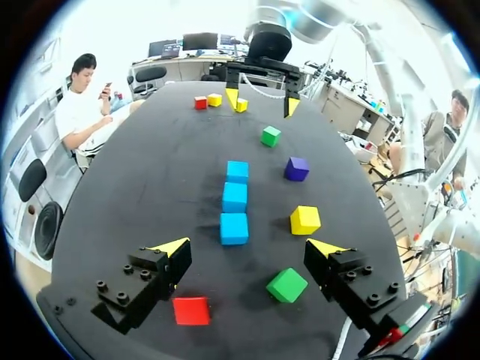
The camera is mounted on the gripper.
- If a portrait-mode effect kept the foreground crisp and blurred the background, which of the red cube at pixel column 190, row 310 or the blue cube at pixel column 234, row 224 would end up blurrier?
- The blue cube.
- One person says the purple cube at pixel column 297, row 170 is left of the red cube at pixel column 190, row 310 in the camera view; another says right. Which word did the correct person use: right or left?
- Right.
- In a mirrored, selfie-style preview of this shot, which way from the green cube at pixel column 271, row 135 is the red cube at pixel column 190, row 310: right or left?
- Right.
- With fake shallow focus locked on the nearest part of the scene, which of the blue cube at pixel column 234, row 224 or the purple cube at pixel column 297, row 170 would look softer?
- The purple cube.
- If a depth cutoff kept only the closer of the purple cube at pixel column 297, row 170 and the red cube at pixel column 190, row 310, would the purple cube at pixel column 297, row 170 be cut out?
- Yes.
